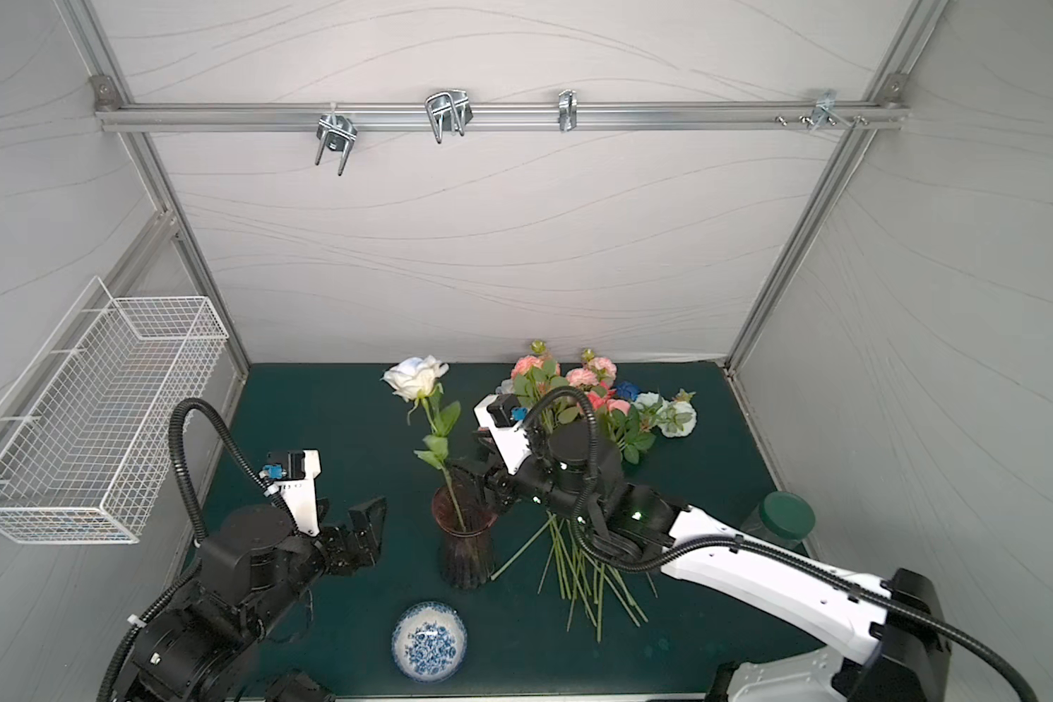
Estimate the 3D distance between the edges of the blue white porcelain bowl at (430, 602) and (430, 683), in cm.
11.5
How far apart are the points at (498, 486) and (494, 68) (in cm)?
65.6
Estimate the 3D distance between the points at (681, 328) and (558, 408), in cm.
38.7
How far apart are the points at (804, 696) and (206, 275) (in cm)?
118.4
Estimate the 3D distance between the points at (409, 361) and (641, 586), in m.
0.57
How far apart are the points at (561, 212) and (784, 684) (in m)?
0.81
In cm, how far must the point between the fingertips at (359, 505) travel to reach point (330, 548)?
10.2
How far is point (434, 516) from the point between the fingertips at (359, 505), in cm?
13.2
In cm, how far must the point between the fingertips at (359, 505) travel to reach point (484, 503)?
15.8
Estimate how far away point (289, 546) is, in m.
0.44
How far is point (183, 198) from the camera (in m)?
0.96
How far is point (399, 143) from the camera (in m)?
0.87
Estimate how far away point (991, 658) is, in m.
0.39
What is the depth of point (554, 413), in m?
1.07
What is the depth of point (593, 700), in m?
0.79
